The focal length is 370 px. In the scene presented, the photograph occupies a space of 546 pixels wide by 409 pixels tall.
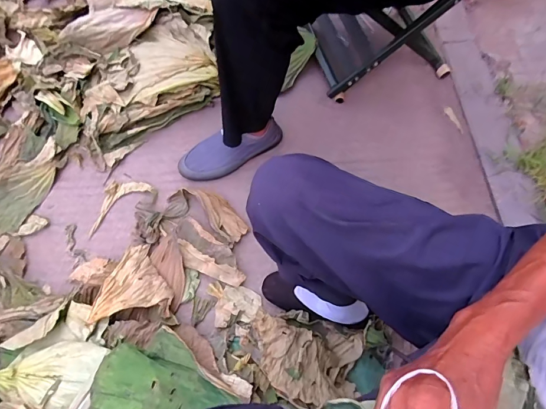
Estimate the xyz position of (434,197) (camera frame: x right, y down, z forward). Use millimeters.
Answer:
(378, -16, 857)

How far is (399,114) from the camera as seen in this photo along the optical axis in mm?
949

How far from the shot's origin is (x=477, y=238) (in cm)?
38.3

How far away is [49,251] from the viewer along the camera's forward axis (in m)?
0.869

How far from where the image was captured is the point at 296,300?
747mm

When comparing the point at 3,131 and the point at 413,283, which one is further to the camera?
the point at 3,131

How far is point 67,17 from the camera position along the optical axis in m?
1.124

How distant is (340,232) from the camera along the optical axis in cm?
38.6

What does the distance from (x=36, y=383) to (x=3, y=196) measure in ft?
1.612

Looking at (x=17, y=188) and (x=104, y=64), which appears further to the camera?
(x=104, y=64)

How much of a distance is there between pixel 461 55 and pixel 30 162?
117.4cm

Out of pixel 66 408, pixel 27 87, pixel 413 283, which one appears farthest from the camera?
pixel 27 87

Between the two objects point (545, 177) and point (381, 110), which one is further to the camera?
point (381, 110)

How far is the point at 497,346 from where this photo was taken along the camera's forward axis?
273 mm

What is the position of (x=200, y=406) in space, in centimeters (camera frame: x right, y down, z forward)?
(-12.2, 34.4, 63.1)

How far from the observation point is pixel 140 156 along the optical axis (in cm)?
97.3

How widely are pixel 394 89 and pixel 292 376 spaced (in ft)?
2.476

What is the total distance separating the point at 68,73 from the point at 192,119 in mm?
370

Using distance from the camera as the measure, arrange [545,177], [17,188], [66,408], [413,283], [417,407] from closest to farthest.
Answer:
[417,407]
[413,283]
[66,408]
[545,177]
[17,188]

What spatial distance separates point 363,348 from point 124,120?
771 millimetres

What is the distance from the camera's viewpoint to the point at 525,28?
1.017m

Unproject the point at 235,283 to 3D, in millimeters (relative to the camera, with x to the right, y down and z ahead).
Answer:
(-81, 171, 801)

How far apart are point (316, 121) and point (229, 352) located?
597mm
